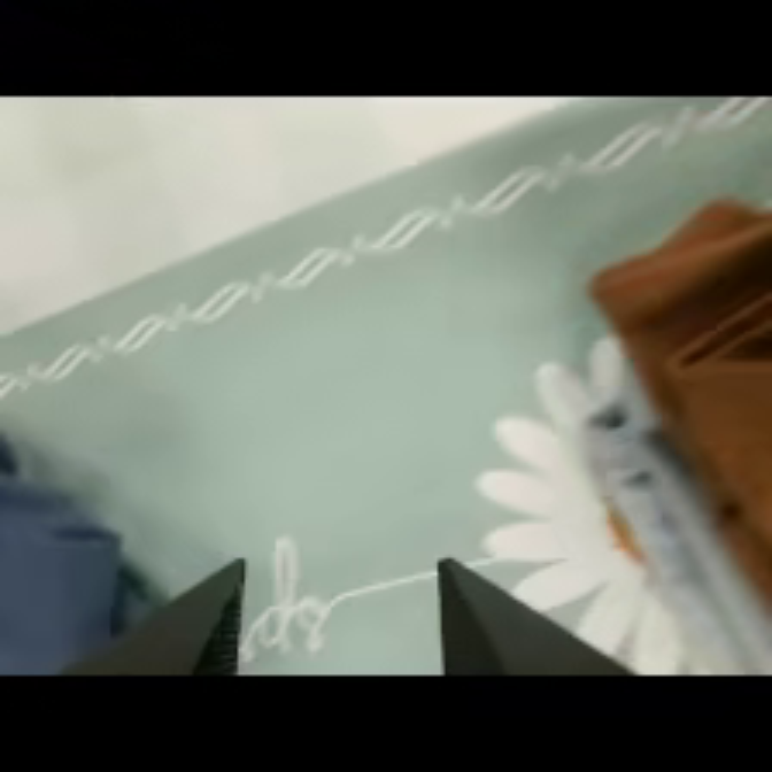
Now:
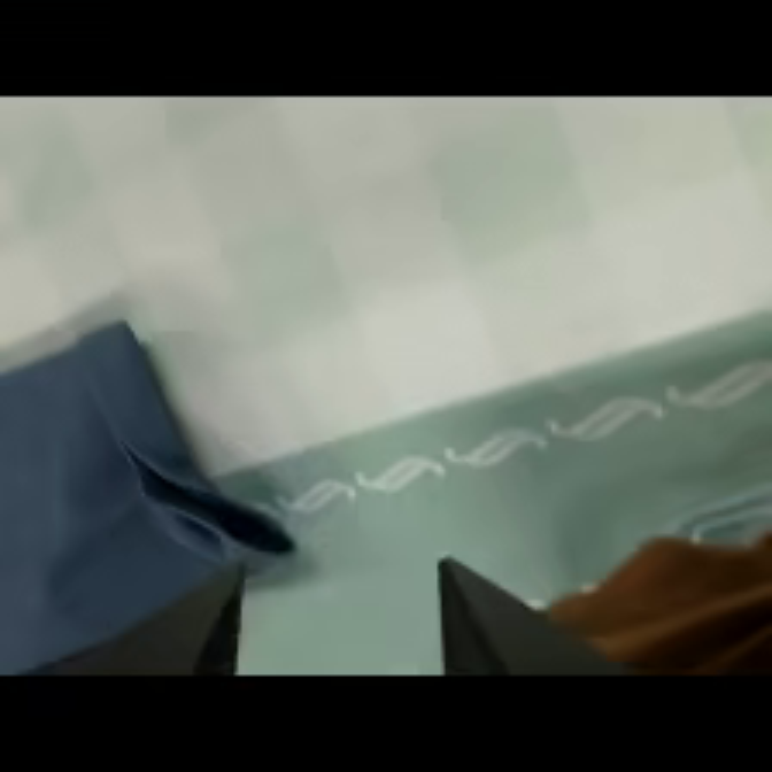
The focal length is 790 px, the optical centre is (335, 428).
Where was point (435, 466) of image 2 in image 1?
[451, 218]
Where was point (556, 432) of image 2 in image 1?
[586, 163]
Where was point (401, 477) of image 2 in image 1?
[411, 236]
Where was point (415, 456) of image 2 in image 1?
[429, 209]
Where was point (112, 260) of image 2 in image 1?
out of view
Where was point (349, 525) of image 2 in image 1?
[346, 303]
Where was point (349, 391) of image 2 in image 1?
[359, 144]
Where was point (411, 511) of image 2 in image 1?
[420, 274]
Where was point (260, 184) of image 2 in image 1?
out of view
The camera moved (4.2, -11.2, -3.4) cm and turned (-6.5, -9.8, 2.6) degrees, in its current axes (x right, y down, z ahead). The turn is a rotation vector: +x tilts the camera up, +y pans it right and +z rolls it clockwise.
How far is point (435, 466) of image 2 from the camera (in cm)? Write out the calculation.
Match in image 1: (451, 218)
Lens distortion: small
Corrected for the turn = (451, 218) rotated by (6.5, 9.8, -2.6) degrees = (589, 99)
Shift in y = 99 − 466 = -367 px
Pixels from centre = 99 − 428 = -329 px
Depth = (focal length × move down − pixels from centre × move ahead) / shift = (790 × (-11.2) − (-329) × (-3.4)) / (-367) = (-8848 − 1118.6) / (-367) = -9966.6 / (-367) = 27.2 cm
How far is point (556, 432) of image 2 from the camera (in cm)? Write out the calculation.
Match in image 1: (586, 163)
Lens distortion: small
Corrected for the turn = (586, 163) rotated by (6.5, 9.8, -2.6) degrees = (746, 18)
Shift in y = 18 − 432 = -414 px
Pixels from centre = 18 − 428 = -410 px
Depth = (focal length × move down − pixels from centre × move ahead) / shift = (790 × (-11.2) − (-410) × (-3.4)) / (-414) = (-8848 − 1394) / (-414) = -10242 / (-414) = 24.7 cm
